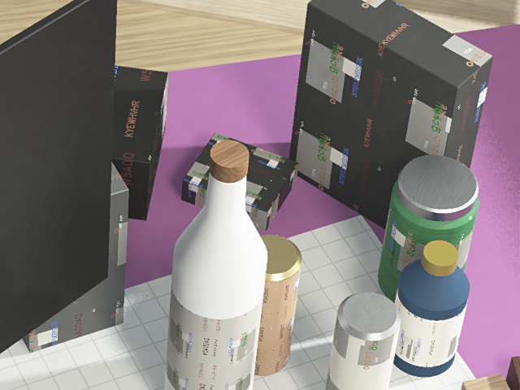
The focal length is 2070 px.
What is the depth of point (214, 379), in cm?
172.9
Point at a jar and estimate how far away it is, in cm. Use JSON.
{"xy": [427, 214], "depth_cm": 180.1}
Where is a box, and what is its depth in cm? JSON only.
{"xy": [381, 99], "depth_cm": 186.4}
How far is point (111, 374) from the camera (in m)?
1.82
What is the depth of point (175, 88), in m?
2.08
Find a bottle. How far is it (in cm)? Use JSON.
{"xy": [217, 285], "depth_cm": 164.6}
